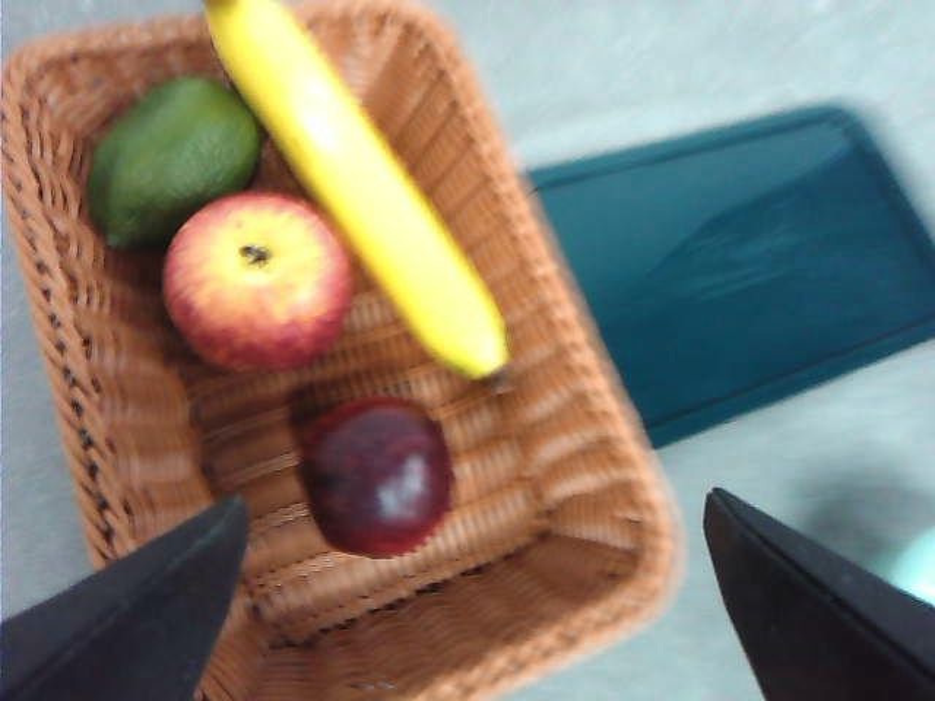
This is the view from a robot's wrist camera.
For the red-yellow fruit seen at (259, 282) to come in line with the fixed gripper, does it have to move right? yes
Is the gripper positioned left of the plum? no
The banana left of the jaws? yes
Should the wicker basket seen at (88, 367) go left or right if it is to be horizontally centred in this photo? right
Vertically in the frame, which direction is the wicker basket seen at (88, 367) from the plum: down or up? up
